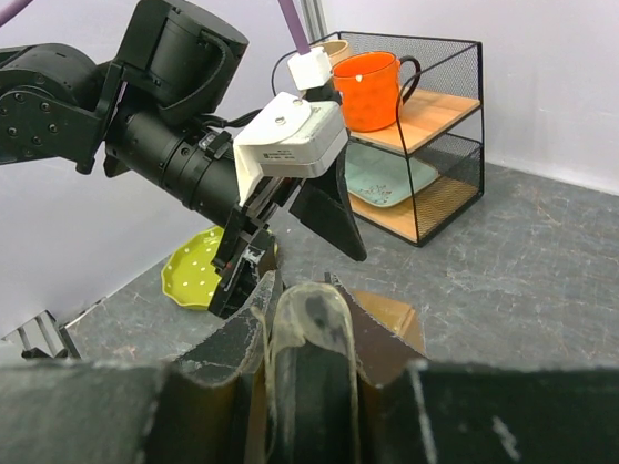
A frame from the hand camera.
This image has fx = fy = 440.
Operator: Is the surface at 209,199 nearer the camera than the surface at 562,199 is?
Robot: yes
Operator: How far away does the surface at 4,311 sit from the point where this was shot in m? Leave out the unit.
Robot: 0.711
Operator: From where this photo was taken, how far away is the surface at 511,52 in m? Leave out the unit.
Robot: 0.655
Operator: distance from the surface at 455,116 to the surface at 389,53 in m? Leave out the unit.
Robot: 0.125
Operator: How far apart, point to point, are the surface at 423,135 and the surface at 209,199 in m? Leave out the unit.
Robot: 0.365
Operator: Estimate depth: the surface at 423,135. Answer in m. Leave out the unit.
Robot: 0.565
